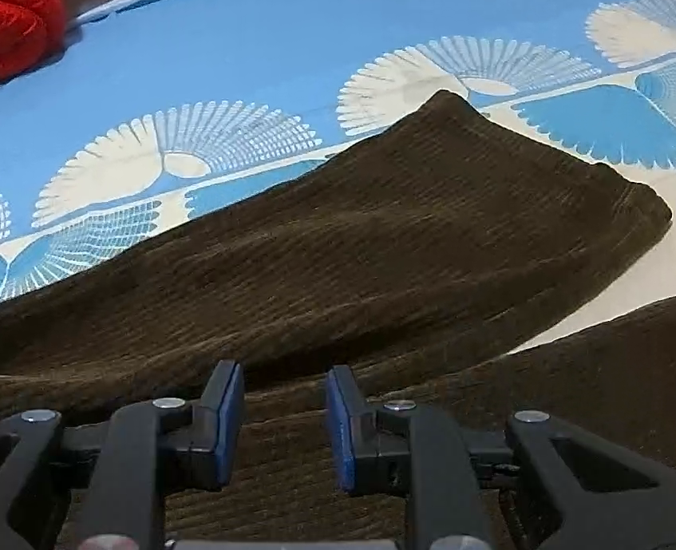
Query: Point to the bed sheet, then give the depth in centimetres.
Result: [292, 21], 73.1 centimetres
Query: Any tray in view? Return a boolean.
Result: false
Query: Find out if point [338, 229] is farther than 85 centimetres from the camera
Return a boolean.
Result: false
